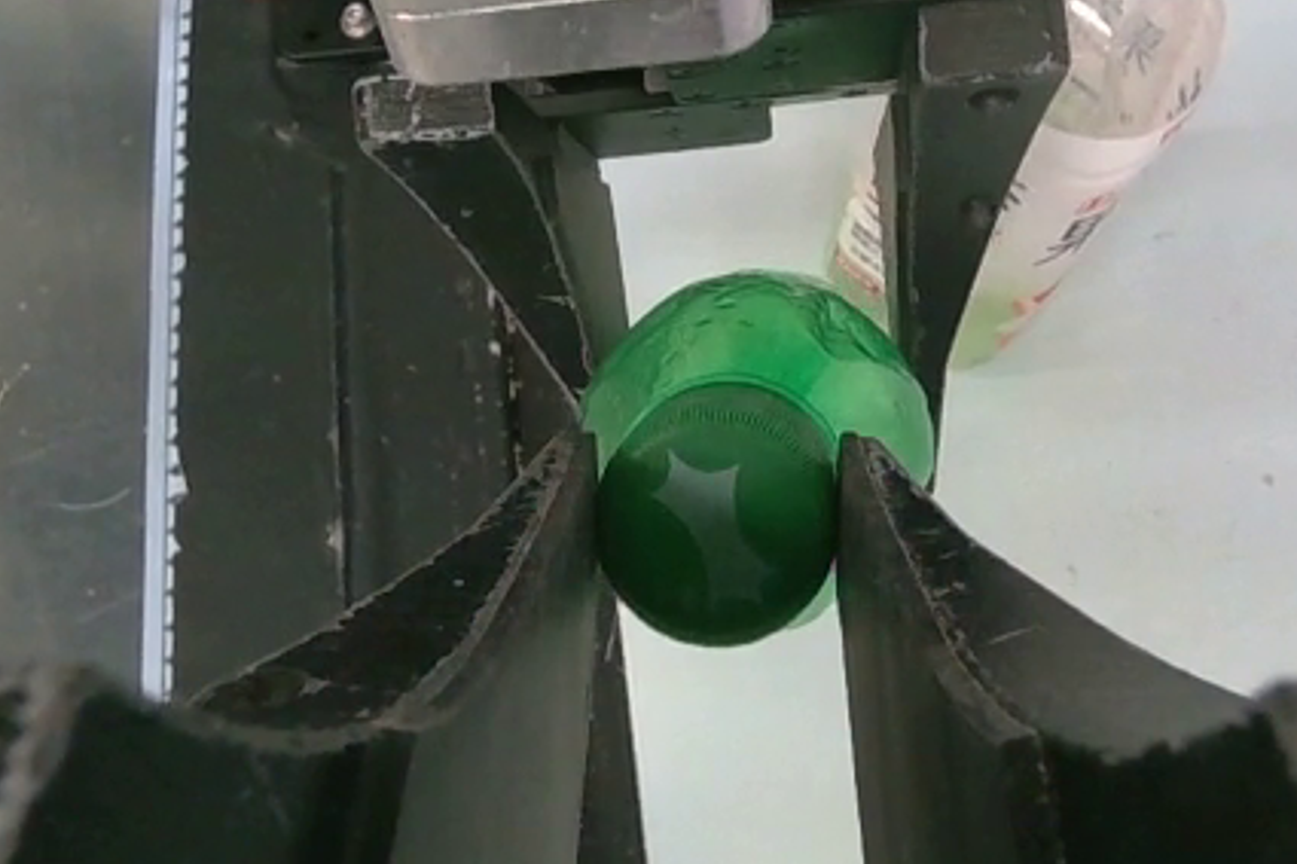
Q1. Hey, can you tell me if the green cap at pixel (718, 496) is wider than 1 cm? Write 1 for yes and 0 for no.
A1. 1

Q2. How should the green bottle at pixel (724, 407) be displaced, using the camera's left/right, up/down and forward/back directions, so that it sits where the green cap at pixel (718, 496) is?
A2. Left: 0.1 cm, down: 1.0 cm, back: 0.5 cm

